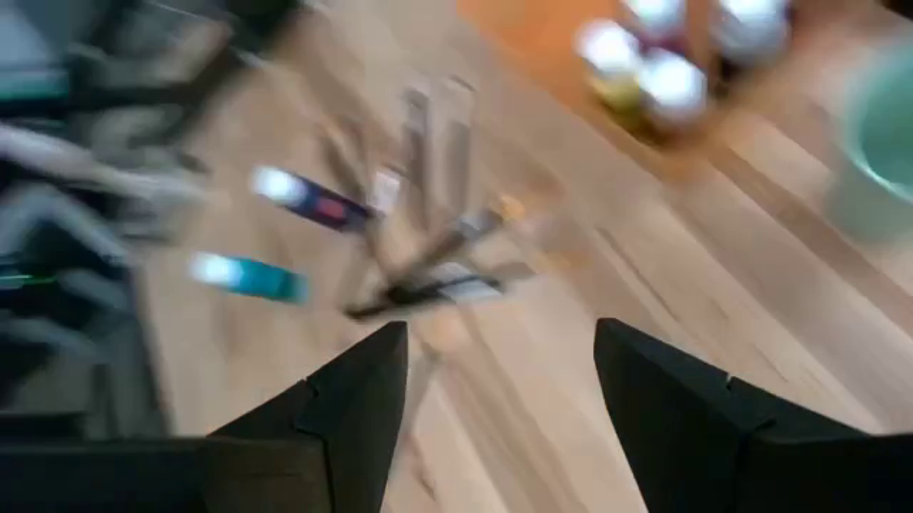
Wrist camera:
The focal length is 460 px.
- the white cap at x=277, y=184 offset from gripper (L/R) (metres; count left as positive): 0.168
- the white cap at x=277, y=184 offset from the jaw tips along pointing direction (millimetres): 285
